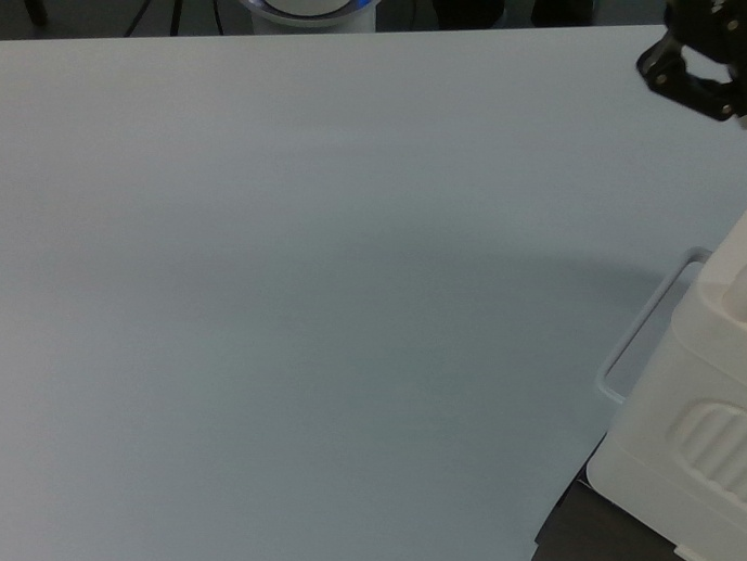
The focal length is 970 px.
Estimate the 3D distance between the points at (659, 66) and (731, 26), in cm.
4.2
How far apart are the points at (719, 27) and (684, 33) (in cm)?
1.8
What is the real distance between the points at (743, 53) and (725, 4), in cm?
2.9
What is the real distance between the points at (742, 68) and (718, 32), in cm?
2.6
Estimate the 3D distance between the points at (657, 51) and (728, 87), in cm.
5.5
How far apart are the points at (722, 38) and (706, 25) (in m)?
0.012
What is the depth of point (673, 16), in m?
0.531
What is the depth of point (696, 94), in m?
0.558
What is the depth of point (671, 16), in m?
0.544
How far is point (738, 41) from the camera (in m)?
0.532
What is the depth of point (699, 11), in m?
0.526
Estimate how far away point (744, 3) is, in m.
0.525
